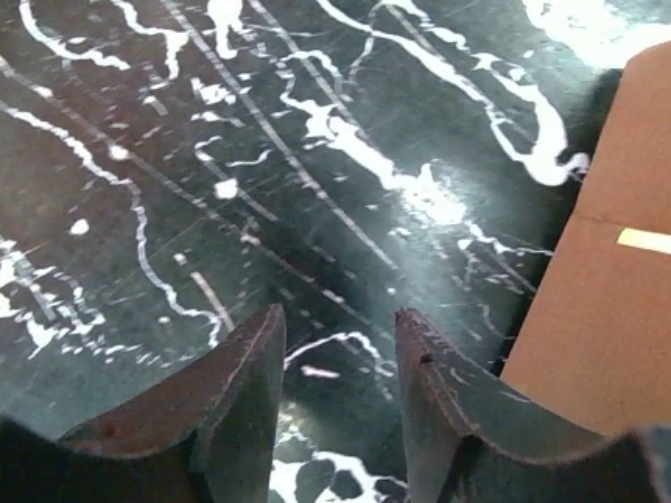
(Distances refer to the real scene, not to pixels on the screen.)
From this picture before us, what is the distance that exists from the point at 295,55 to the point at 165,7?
4.3 centimetres

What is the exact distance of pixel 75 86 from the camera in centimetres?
19.2

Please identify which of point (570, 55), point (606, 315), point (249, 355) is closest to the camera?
point (249, 355)

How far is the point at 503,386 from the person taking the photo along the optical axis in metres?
0.095

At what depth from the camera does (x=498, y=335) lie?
191 millimetres

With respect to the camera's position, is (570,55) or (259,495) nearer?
(259,495)

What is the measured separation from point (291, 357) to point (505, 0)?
0.130 meters

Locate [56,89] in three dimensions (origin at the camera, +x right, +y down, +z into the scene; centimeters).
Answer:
(-8.8, -5.1, 19.2)

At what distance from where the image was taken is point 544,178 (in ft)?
0.616

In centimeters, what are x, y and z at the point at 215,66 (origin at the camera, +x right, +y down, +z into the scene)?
(-3.8, -5.8, 19.0)

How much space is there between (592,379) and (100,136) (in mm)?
158

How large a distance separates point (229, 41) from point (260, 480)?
0.433 feet

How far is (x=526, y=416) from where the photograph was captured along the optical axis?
0.082m

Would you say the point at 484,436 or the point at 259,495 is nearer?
the point at 484,436

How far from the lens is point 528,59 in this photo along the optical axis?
0.186 meters

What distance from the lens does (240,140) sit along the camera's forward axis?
191 millimetres

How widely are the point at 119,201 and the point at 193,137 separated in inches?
1.23

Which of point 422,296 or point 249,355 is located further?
point 422,296

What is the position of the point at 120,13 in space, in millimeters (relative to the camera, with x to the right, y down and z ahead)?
(-68, -75, 190)

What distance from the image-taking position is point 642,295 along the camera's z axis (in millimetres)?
131

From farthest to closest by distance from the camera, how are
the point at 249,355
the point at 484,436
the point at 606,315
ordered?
the point at 606,315 → the point at 249,355 → the point at 484,436

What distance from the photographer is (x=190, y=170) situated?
0.192m

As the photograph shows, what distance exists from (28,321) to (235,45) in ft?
0.362
